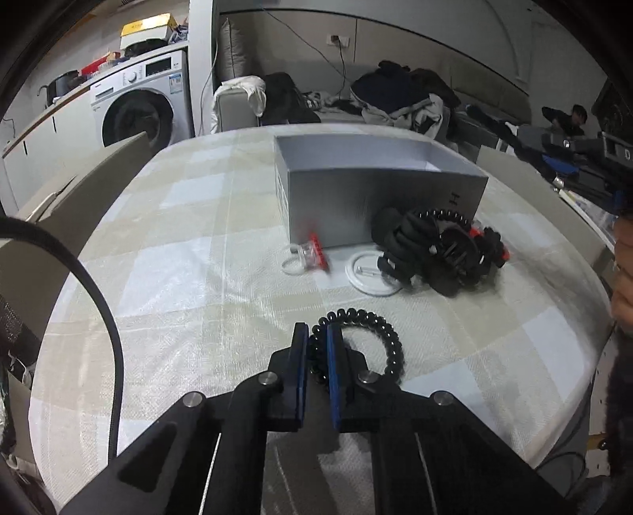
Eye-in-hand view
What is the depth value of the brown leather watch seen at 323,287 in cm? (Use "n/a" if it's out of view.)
n/a
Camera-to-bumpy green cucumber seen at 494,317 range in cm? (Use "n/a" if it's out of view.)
n/a
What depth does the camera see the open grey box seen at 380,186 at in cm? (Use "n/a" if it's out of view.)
15.7 cm
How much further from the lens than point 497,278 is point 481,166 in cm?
25.3 cm
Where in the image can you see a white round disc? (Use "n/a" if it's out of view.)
370,277
